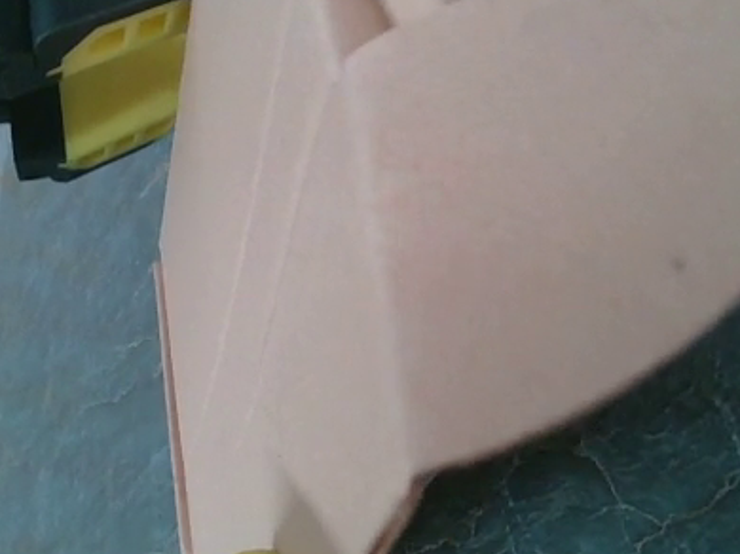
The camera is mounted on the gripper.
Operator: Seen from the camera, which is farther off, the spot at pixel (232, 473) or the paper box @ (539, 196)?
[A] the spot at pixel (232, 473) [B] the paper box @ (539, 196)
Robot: [A] the spot at pixel (232, 473)
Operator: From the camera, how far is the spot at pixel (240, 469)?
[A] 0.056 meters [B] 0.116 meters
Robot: [B] 0.116 meters
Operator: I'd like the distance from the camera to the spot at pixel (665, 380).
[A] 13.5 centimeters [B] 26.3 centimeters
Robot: [A] 13.5 centimeters
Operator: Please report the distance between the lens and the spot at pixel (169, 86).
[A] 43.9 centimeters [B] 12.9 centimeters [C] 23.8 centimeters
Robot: [C] 23.8 centimeters
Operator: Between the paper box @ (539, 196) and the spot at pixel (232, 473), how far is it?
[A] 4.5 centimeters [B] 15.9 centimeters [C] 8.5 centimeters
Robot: [C] 8.5 centimeters
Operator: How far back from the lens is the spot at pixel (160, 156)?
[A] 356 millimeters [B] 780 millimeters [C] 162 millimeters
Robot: [A] 356 millimeters
